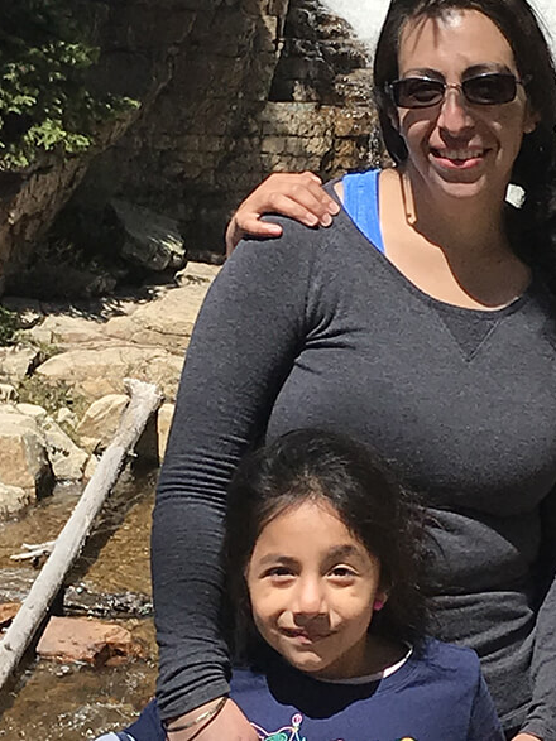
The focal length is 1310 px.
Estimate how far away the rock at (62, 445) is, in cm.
750.4
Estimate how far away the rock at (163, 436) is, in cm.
791.8
